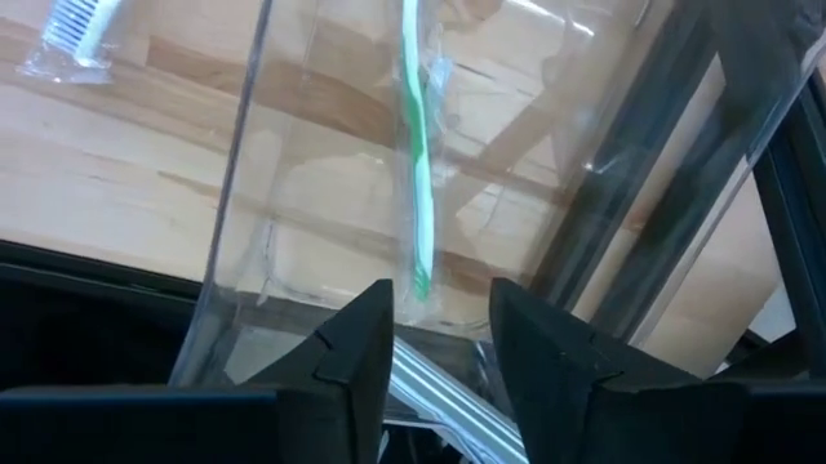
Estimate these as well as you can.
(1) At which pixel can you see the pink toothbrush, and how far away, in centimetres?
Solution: This image doesn't seem to have a pink toothbrush in it.
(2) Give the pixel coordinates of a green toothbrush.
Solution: (421,181)
